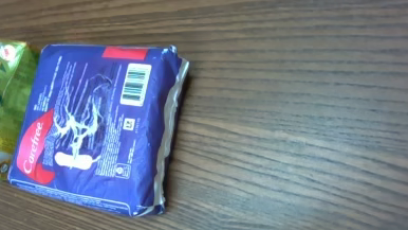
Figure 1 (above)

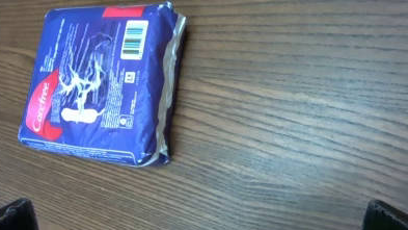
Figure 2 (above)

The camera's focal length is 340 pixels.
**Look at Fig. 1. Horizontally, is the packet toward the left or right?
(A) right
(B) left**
(B) left

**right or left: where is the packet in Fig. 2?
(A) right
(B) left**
(B) left

